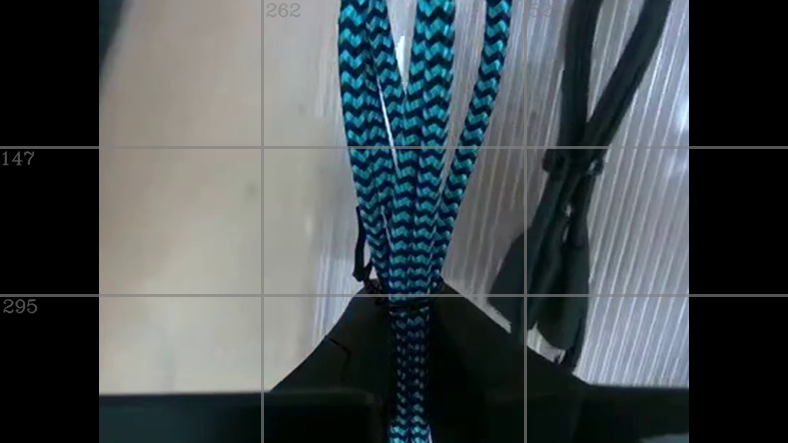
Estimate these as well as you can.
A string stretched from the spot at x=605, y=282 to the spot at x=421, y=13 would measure 4.0 inches.
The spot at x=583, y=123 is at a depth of 5.1 inches.
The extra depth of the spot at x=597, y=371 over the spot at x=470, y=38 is 0.9 inches.
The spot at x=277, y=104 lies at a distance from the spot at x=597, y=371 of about 5.0 inches.
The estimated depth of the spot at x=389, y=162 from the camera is 3.2 inches.
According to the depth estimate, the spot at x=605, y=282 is 5.5 inches from the camera.
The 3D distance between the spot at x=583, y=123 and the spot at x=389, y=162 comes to 2.8 inches.
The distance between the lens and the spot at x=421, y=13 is 2.9 inches.
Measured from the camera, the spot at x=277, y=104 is 5.3 inches away.
